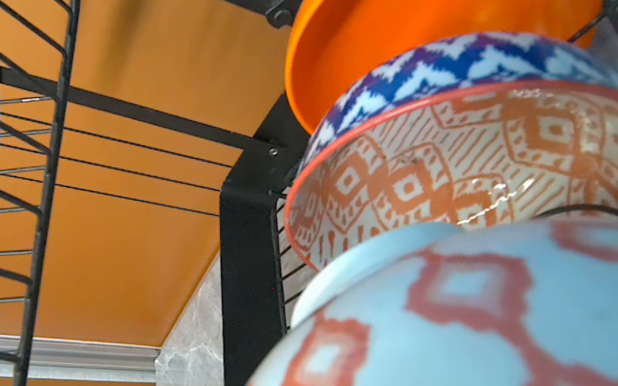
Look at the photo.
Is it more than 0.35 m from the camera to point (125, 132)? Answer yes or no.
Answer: Yes.
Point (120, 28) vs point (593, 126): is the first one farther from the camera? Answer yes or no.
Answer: Yes.
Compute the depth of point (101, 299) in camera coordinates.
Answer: Roughly 0.618 m.
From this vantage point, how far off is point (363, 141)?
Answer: Approximately 0.206 m.
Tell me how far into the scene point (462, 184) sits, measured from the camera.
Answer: 0.222 m from the camera.
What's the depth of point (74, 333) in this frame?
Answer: Approximately 0.665 m.
